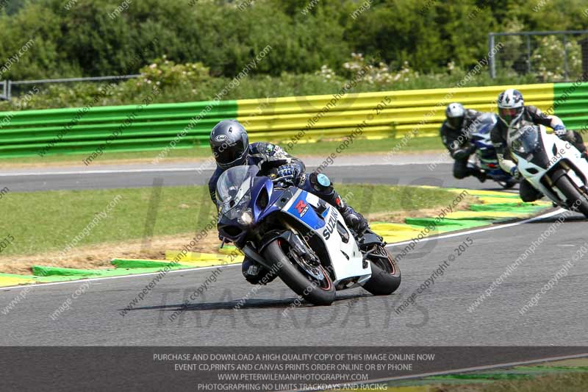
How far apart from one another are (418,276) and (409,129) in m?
14.9

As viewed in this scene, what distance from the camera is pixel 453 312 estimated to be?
7062 mm

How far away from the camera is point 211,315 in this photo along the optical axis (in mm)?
7469

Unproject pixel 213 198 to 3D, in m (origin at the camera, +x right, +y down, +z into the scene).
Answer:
(-0.62, 0.02, 7.62)

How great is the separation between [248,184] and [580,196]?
5.73 metres

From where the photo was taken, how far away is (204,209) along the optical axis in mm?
14758

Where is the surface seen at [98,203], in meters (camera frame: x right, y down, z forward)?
(-2.95, 0.11, 15.04)

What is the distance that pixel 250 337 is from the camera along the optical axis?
6.54 m

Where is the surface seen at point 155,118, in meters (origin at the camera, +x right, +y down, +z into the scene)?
(-3.25, -1.81, 23.30)

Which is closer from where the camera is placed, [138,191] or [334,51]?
[138,191]

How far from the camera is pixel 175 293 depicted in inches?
348

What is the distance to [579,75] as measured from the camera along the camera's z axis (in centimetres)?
2850

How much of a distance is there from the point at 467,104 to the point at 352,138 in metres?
2.82

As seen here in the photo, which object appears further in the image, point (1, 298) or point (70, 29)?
point (70, 29)

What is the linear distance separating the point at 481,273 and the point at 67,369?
13.8ft

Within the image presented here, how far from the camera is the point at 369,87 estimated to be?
26672 mm

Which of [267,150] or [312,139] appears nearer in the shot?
[267,150]

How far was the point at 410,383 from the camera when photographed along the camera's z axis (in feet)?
17.0

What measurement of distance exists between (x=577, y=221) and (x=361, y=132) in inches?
468

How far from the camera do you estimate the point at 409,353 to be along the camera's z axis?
589cm

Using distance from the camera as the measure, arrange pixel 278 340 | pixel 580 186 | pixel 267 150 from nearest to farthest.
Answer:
pixel 278 340, pixel 267 150, pixel 580 186

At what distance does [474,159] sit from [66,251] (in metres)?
7.28

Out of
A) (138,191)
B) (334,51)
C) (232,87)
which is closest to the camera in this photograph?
(138,191)
